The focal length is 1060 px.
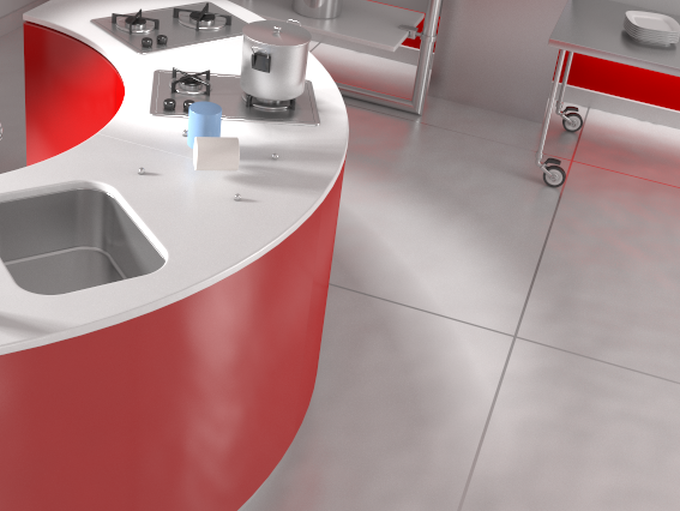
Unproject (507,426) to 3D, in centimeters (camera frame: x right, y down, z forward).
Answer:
(52, 52, 328)

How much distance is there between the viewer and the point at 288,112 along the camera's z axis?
9.58 ft

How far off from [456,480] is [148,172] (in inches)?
49.4

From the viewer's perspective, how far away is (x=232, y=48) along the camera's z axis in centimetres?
327

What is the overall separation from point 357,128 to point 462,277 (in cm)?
124

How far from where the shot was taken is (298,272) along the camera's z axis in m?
2.56

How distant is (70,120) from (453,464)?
5.25ft

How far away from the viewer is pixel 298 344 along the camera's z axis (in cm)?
274

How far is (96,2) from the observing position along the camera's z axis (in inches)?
136

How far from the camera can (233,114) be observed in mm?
2867

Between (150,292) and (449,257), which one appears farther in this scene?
(449,257)

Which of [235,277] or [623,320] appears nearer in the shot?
[235,277]

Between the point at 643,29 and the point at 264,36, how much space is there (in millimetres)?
2155

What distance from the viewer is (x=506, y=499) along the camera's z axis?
3.02m

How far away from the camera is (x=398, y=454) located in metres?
3.13

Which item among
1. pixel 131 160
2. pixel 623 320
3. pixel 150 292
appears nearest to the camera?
pixel 150 292

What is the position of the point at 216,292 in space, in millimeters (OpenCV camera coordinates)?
(-257, 75, 2255)

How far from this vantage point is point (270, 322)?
251 centimetres

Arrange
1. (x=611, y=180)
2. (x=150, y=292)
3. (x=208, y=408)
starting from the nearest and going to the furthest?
(x=150, y=292) < (x=208, y=408) < (x=611, y=180)

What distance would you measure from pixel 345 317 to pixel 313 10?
1826 mm

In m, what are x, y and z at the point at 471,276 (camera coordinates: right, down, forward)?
(0.49, 0.08, 3.97)

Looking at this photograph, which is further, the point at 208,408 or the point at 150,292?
the point at 208,408

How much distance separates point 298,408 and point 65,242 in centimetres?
80
